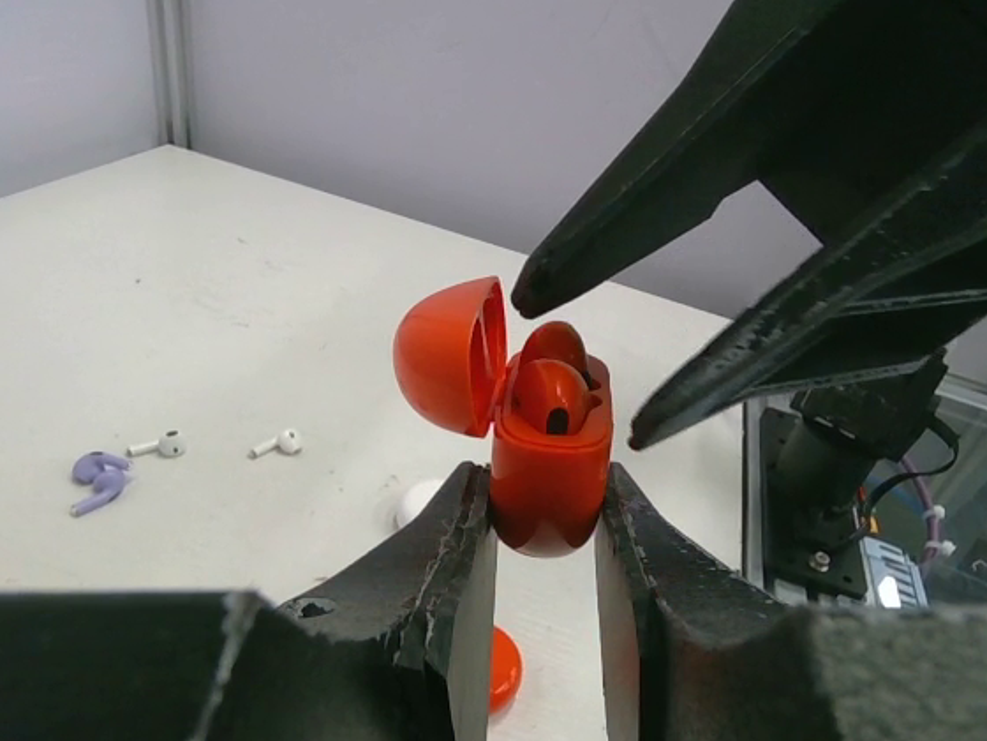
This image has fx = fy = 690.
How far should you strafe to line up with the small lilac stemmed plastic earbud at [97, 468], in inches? left 10.2 inches
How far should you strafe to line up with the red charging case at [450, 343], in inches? left 0.6 inches
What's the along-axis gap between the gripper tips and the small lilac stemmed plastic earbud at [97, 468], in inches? 5.2 inches
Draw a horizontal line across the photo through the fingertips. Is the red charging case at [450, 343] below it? no
